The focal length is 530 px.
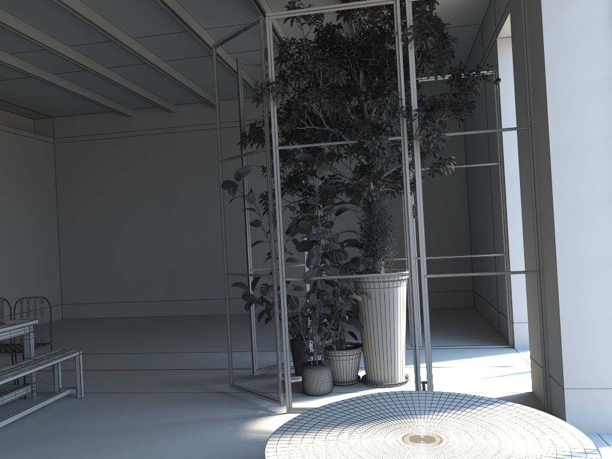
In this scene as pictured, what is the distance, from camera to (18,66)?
775 cm

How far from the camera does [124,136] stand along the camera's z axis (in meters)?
11.1

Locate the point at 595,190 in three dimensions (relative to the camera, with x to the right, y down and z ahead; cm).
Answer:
(203, -27, 372)

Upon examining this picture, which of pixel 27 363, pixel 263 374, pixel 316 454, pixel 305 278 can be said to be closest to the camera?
pixel 316 454

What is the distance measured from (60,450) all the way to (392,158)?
339 centimetres

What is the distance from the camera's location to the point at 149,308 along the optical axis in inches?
432

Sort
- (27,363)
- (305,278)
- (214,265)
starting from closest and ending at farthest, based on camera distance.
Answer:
(305,278), (27,363), (214,265)

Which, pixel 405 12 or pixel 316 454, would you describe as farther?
pixel 405 12

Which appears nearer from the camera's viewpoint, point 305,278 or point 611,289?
point 611,289

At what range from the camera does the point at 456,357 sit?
610 centimetres

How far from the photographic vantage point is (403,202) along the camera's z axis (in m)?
6.72

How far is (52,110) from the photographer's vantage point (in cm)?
1079

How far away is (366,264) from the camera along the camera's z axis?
16.9 feet

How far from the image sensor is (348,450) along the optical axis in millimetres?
2742

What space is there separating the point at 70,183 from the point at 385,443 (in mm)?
10303

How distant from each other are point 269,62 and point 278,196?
1.15 m

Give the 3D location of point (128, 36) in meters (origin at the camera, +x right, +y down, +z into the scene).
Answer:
(-2.40, -2.61, 7.15)

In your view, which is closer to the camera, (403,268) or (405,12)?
(405,12)

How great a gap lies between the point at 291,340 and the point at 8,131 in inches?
301

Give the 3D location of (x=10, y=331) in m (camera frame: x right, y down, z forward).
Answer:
(-2.82, 0.97, 5.05)

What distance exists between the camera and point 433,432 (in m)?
2.93

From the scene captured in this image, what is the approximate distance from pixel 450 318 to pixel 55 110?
8699 mm

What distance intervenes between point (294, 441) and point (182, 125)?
8971 millimetres
